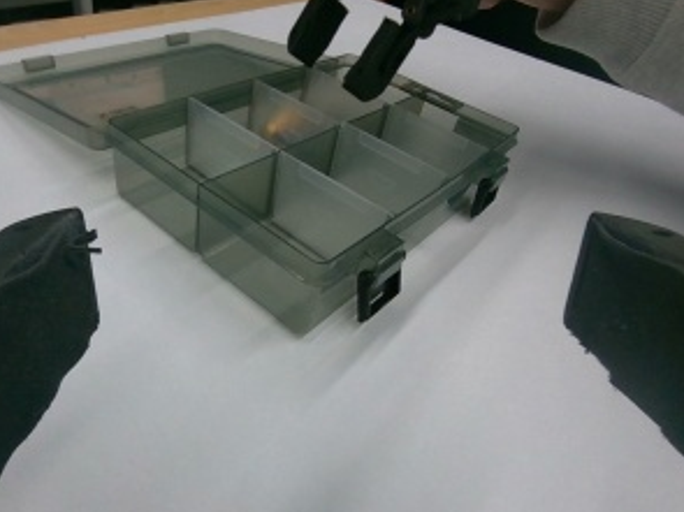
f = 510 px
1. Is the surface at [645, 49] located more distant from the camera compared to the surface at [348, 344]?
yes
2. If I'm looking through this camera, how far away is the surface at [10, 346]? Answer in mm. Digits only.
62
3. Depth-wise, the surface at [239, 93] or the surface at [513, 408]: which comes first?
surface at [513, 408]
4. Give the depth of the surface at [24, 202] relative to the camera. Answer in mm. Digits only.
228
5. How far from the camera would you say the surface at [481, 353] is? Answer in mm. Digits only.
223
